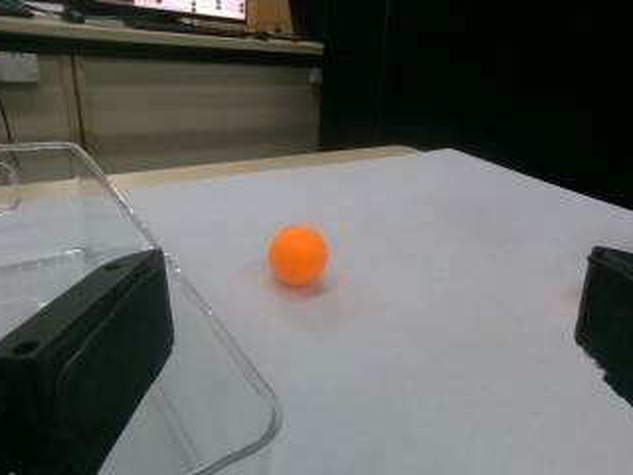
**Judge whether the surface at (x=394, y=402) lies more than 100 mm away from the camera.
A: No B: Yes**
B

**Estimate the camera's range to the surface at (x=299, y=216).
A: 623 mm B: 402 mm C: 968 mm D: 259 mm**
B

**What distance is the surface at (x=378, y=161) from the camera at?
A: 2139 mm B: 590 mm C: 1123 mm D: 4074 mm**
B

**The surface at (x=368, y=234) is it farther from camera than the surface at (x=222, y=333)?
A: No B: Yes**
B

